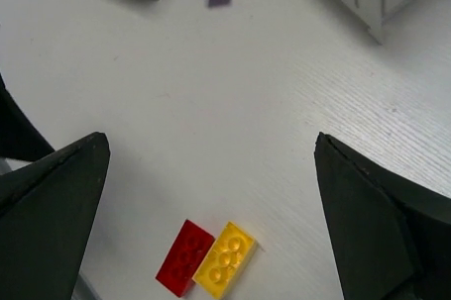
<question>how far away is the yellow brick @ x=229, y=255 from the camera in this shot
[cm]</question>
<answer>35.0cm</answer>
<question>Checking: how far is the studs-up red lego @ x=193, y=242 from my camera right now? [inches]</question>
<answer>14.5in</answer>
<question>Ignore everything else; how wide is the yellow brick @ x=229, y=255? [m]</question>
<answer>0.033m</answer>
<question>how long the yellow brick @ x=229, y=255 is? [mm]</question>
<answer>62mm</answer>
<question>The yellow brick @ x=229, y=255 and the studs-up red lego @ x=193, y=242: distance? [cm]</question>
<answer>3.9cm</answer>
